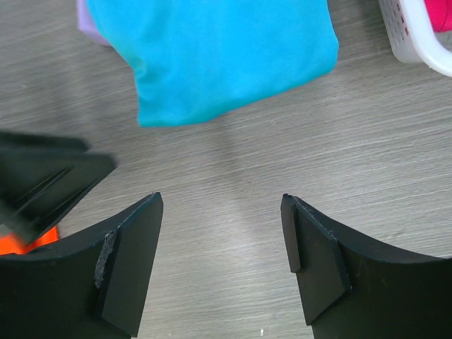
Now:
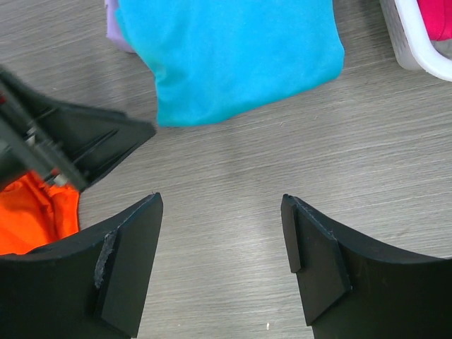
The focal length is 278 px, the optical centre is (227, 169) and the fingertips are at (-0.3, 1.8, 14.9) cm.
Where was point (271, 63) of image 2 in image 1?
[260, 57]
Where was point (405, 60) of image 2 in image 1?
[402, 52]
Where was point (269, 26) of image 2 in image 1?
[258, 17]
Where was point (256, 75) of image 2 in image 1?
[245, 70]
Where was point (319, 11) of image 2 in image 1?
[312, 0]
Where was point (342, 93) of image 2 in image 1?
[335, 88]
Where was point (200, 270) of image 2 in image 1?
[189, 278]
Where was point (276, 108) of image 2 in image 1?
[266, 104]
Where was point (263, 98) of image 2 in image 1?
[253, 95]
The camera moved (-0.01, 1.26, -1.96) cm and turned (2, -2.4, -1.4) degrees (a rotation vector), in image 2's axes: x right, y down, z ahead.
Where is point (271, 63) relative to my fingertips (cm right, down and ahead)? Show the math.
In image 1: (260, 57)
Lens distortion: small
Corrected for the turn = (260, 57) rotated by (-2, 2.4, 1.4) degrees = (274, 68)
Parallax in y = 68 − 63 = 5 px, too small to triangulate
Estimated depth ≈ 28.4 cm
Right of the camera = (x − centre x) × depth ÷ focal length = (271 − 227) × 28.4 ÷ 278 = 4.5 cm
Down from the camera = (y − centre y) × depth ÷ focal length = (63 − 169) × 28.4 ÷ 278 = -10.8 cm
Offset = (right, down, depth) − fingertips = (4.5, -10.8, 28.4) − (-0.3, 1.8, 14.9) = (4.8, -12.6, 13.5) cm
If I closed now, would that point be between the fingertips? no
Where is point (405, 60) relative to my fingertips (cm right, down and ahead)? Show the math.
In image 1: (402, 52)
Lens distortion: small
Corrected for the turn = (402, 52) rotated by (-2, 2.4, 1.4) degrees = (419, 65)
Parallax in x = 419 − 405 = 14 px
Pixels from centre = 419 − 227 = 192 px
Depth = (focal length × move right − pixels from centre × move ahead) ÷ parallax = (278 × (-0.01) − 192 × (-1.96)) ÷ 14 = (-2.78 − (-376.32)) ÷ 14 = 373.54 ÷ 14 = 26.7 cm
Right of the camera ≈ 17.5 cm
Down from the camera ≈ -10.6 cm
Offset = (right, down, depth) − fingertips = (17.5, -10.6, 26.7) − (-0.3, 1.8, 14.9) = (17.8, -12.4, 11.8) cm
If I closed now, would that point be between the fingertips? no
